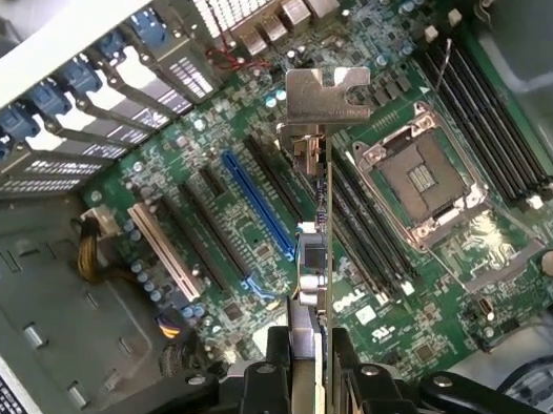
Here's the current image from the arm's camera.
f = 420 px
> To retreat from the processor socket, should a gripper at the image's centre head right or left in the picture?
Left.
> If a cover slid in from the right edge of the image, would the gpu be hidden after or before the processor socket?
After.
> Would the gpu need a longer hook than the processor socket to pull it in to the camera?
No.
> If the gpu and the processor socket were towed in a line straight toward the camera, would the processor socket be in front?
No.
